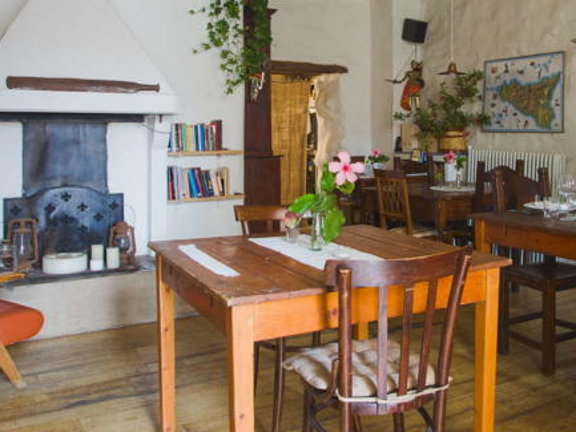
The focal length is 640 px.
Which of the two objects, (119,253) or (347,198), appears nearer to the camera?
(119,253)

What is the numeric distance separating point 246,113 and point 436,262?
4.67 m

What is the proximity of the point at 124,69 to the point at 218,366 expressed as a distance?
2326 mm

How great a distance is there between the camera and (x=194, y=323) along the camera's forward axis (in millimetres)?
4339

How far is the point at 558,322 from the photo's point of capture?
327 cm

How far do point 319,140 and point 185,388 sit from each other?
17.0 feet

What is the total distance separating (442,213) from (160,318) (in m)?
2.79

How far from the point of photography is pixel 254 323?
74.9 inches

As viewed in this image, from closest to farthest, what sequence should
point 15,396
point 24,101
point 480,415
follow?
point 480,415
point 15,396
point 24,101

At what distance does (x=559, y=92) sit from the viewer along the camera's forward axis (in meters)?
5.47

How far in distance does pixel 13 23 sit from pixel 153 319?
2201 mm

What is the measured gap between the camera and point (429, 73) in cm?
725

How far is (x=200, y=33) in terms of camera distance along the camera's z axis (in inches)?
215

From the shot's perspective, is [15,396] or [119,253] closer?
[15,396]

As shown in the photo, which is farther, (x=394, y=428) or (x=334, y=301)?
(x=394, y=428)

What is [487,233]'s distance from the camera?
325 centimetres

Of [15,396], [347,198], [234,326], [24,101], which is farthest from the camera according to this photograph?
[347,198]

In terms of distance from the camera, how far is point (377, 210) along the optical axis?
5.93 m

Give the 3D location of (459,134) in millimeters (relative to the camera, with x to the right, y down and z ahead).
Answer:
(1764, -832, 6394)

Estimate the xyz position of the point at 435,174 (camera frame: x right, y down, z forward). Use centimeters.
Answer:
(142, -40, 605)

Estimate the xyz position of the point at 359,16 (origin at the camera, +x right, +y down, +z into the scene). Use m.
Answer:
(0.90, -2.50, 7.86)

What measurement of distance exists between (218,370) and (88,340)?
3.43 feet

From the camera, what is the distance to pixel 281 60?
24.9ft
